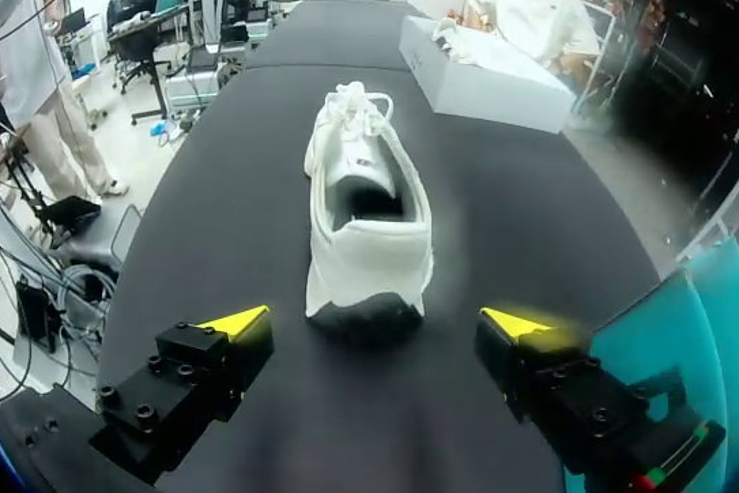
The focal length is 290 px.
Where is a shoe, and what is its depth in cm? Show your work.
Pixel: (368, 198)
Endpoints: (311, 200), (426, 199)
Span in the image = √((426 − 311)² + (200 − 199)²) = 115 px
True span ≈ 7.9 cm
Distance from the camera = focal length × true span ÷ span in the image = 290 × 7.9 ÷ 115 = 19.9 cm
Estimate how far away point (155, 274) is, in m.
0.209
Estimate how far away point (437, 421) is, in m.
0.166
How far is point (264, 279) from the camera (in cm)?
22.9
